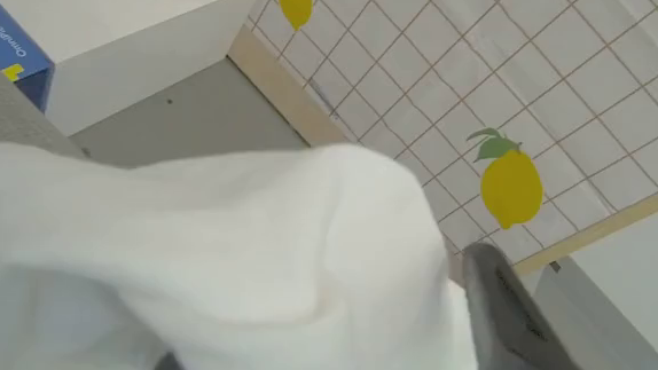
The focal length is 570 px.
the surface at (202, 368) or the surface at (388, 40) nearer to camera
The surface at (202, 368).
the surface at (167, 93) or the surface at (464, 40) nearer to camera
The surface at (464, 40).
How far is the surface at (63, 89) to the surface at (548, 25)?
0.459 meters.
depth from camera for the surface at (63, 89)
0.539 meters.
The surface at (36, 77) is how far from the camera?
0.483 meters.
